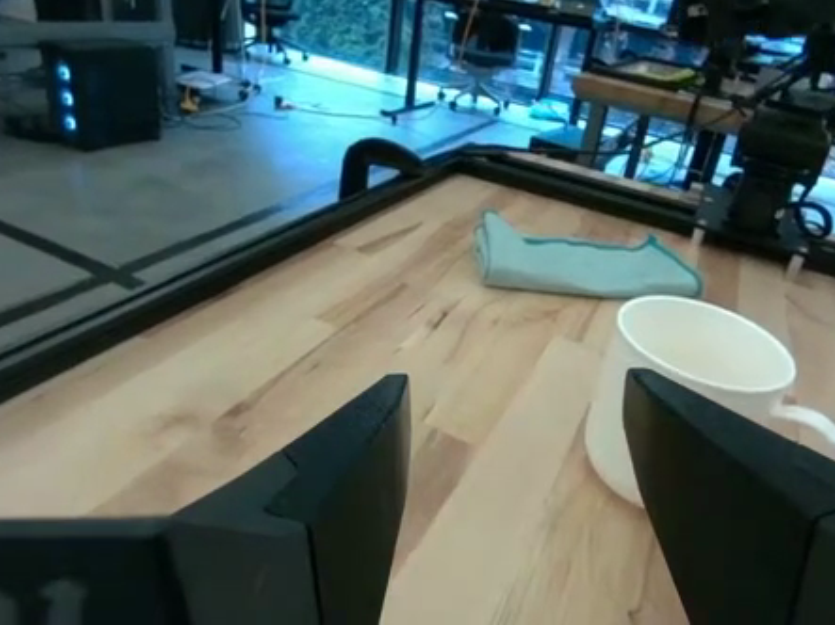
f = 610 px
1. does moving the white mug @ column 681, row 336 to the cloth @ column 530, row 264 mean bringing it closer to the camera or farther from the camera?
farther
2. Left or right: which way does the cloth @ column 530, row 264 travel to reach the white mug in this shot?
right
